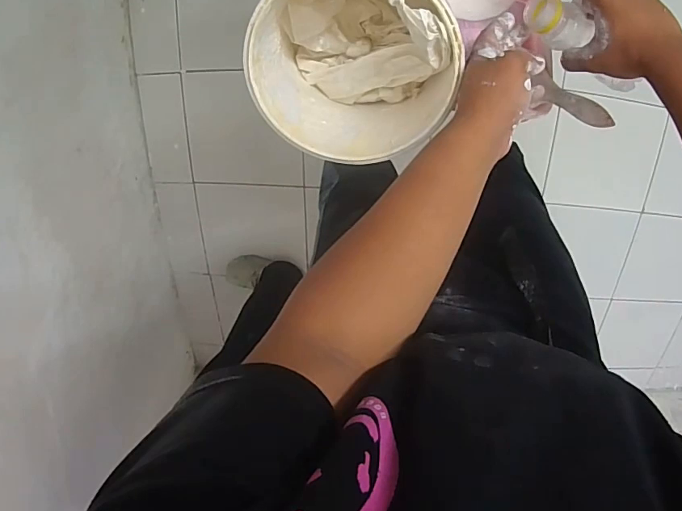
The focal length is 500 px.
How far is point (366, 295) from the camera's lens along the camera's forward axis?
32.3cm

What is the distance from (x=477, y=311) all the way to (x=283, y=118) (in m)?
0.273

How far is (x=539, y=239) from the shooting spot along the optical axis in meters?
0.610

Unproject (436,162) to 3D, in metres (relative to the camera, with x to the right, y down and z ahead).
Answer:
(0.069, -0.067, 0.350)

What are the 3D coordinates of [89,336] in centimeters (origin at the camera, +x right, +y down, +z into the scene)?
(-55.4, 17.7, 98.7)

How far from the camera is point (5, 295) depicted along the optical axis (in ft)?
2.370

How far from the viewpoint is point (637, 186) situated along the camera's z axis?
1.142 meters

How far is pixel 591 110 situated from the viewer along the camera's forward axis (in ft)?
1.400

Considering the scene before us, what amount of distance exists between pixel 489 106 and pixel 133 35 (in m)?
1.041

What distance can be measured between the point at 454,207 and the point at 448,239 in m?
0.024

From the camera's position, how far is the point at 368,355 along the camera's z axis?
326 millimetres

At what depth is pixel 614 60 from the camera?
1.168ft

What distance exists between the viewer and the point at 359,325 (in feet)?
1.054

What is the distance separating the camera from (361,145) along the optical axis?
48.1 centimetres

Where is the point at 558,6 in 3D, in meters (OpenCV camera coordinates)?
(0.192, -0.223, 0.373)
